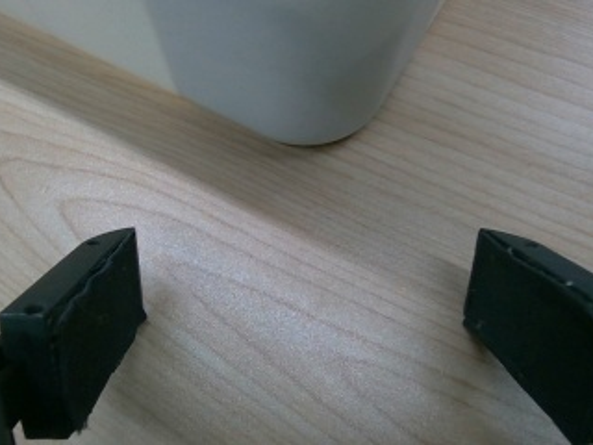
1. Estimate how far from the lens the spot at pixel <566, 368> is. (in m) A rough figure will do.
0.07
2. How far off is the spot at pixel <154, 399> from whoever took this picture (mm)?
94
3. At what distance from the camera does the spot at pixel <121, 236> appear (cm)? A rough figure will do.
8
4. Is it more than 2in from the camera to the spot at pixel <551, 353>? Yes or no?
yes
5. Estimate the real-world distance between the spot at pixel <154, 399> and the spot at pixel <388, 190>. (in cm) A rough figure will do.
8
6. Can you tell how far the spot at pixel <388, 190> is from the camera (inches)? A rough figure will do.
5
